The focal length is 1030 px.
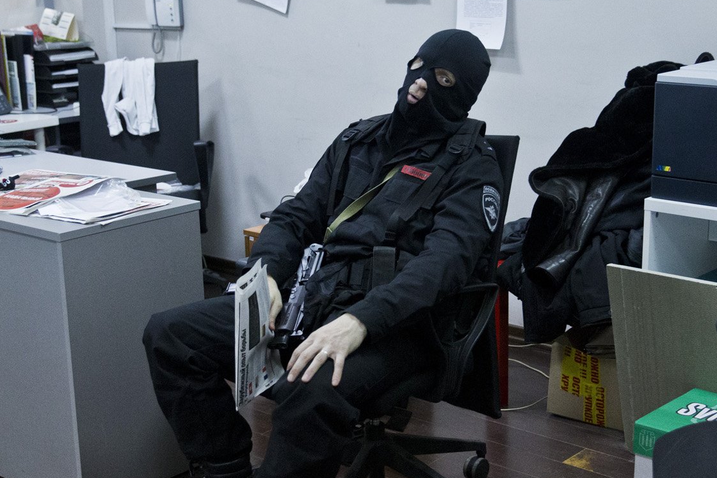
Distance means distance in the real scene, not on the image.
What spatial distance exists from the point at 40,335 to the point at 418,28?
1.89 metres

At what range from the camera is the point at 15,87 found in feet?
14.9

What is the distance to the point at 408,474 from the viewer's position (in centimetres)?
256

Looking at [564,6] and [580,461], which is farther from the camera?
[564,6]

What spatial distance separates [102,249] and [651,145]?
155 cm

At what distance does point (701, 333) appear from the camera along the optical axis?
8.36 ft

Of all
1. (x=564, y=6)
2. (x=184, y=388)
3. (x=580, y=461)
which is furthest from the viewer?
(x=564, y=6)

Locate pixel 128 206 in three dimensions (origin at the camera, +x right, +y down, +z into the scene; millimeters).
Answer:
(-598, -84, 2689)

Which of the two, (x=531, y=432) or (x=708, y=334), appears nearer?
(x=708, y=334)

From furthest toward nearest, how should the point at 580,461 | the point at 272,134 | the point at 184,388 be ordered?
the point at 272,134
the point at 580,461
the point at 184,388

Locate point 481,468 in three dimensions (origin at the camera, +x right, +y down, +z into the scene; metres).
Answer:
(0.33, 0.62, 2.79)

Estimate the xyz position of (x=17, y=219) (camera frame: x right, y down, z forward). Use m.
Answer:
(-0.86, -0.05, 2.61)

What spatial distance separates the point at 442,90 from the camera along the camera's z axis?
100 inches

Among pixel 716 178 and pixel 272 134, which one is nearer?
pixel 716 178

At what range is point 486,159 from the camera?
2532 millimetres

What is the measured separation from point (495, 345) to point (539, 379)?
1083mm

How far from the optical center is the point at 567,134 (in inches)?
136

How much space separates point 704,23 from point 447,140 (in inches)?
43.2

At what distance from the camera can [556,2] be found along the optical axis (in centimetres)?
346

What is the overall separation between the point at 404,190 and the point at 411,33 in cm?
149

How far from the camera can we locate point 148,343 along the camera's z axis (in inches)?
96.5

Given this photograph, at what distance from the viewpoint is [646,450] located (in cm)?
244

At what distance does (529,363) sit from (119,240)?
65.7 inches
